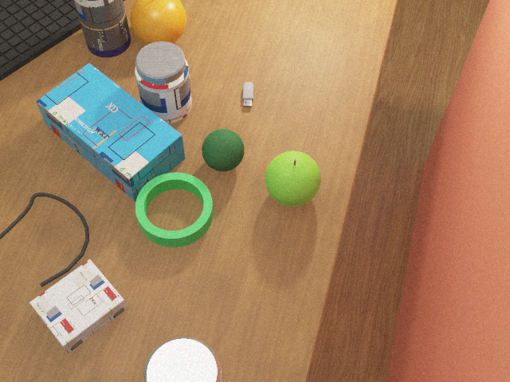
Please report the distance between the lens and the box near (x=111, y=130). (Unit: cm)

About 88.8 cm.

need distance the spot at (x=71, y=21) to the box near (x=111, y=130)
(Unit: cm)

Just about 25.9 cm.

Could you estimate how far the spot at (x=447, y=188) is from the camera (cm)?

It's roughly 121.4 cm from the lens.

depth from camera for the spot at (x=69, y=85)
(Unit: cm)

About 92.7 cm.

